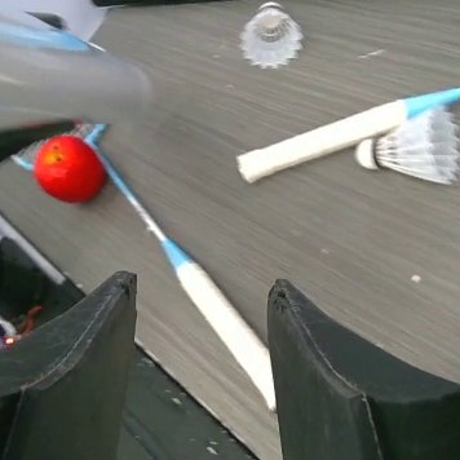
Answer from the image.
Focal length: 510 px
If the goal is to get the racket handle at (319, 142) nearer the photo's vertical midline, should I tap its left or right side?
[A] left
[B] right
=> [B]
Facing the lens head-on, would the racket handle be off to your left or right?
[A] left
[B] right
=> [A]
